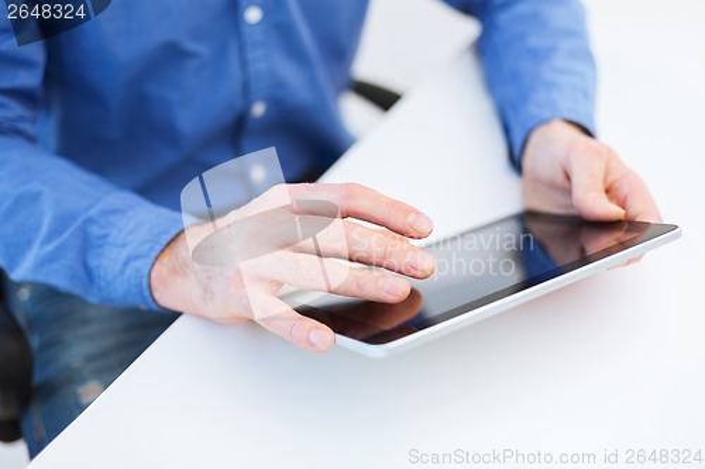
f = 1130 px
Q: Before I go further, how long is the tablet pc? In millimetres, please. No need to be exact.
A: 220mm.
